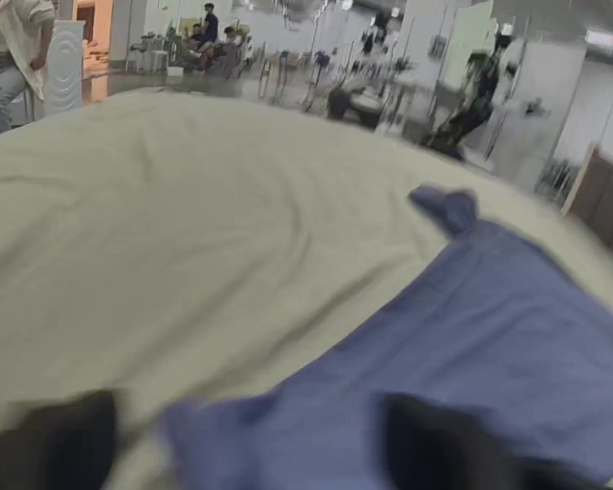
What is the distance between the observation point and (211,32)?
558.2cm

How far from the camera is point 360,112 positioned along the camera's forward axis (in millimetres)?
3839

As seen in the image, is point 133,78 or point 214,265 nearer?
point 214,265

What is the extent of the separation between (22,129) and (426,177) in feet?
3.072

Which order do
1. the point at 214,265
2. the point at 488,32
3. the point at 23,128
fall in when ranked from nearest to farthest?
1. the point at 214,265
2. the point at 23,128
3. the point at 488,32

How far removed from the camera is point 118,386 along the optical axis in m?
0.143

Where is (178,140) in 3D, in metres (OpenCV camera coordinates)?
(-0.223, -0.190, 0.505)

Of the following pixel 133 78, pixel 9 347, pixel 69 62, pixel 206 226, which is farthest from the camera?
pixel 133 78

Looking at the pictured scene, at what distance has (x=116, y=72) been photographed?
4853 mm

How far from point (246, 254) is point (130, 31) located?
296.38 inches

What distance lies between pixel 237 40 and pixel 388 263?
6.976 metres

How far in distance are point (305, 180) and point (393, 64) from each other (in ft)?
12.980

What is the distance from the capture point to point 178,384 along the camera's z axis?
0.157 meters

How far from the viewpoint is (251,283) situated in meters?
0.247

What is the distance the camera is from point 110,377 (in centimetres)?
14.5

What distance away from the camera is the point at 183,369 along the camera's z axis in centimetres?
16.8

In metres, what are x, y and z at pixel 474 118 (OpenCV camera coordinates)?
(1.541, -1.123, 2.444)

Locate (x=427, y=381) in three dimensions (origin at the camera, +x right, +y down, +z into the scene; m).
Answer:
(0.080, 0.085, 0.180)

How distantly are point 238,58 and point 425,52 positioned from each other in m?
3.834

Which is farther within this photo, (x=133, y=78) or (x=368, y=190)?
(x=133, y=78)

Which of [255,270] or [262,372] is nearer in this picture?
[262,372]

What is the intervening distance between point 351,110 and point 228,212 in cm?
396.6

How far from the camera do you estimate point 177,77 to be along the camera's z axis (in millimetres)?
4947
